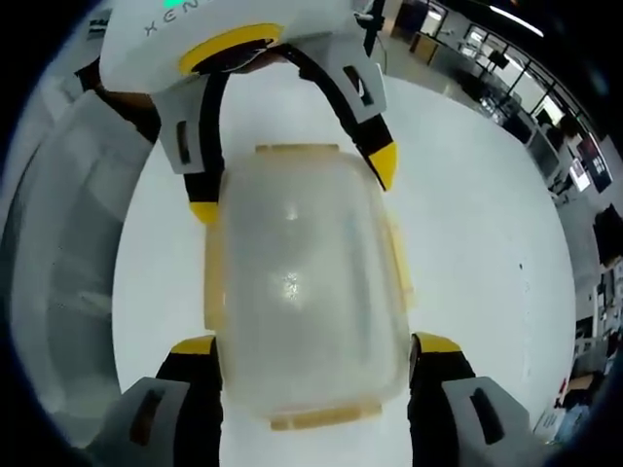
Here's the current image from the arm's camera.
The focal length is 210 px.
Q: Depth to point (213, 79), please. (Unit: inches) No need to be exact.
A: around 3 in
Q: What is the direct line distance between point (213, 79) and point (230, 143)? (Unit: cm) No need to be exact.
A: around 17 cm
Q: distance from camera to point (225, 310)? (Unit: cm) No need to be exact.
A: around 13 cm
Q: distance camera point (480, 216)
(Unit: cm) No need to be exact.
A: around 24 cm
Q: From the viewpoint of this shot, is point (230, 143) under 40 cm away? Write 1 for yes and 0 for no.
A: 1
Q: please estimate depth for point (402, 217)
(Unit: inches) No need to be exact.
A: around 8 in
